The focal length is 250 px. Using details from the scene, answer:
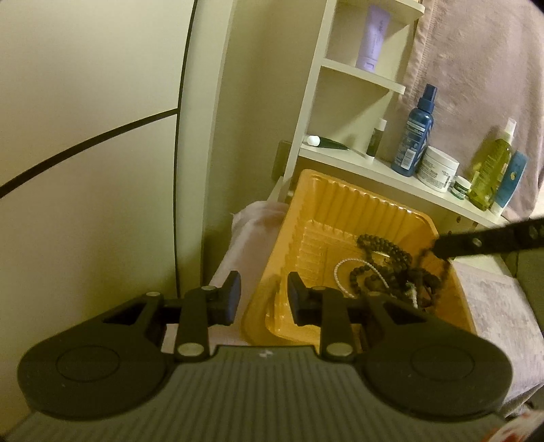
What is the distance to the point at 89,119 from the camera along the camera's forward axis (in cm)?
22.8

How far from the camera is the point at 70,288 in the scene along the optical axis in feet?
0.858

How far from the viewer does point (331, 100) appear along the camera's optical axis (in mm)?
377

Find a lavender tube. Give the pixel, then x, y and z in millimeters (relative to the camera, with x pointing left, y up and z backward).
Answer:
(372, 37), at (-145, 243, -262)

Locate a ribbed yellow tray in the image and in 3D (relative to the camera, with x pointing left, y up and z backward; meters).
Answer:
(340,203), at (-0.103, 0.016, -0.342)

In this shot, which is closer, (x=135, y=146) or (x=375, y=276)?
(x=375, y=276)

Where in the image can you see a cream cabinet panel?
(85,135)

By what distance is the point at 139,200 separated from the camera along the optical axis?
0.383m

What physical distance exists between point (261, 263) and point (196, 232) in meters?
0.297

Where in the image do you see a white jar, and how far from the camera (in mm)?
(436, 168), 323 mm

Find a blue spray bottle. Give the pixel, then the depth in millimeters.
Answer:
[412, 135], 319 millimeters

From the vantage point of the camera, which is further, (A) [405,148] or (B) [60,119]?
(A) [405,148]

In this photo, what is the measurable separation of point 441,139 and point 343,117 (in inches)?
6.93

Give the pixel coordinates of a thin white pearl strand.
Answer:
[357,260]

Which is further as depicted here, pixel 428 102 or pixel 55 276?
pixel 428 102

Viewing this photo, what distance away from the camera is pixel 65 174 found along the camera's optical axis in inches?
8.64

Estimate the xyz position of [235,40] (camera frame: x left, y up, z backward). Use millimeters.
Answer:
(52, 295, -354)

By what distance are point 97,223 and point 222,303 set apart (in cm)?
29.8

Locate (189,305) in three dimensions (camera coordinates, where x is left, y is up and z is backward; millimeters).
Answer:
(27, -32, -84)

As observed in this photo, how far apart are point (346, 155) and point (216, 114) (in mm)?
227

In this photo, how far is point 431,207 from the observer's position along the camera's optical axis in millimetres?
409

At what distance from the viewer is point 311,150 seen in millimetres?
337

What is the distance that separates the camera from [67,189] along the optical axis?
0.229 metres
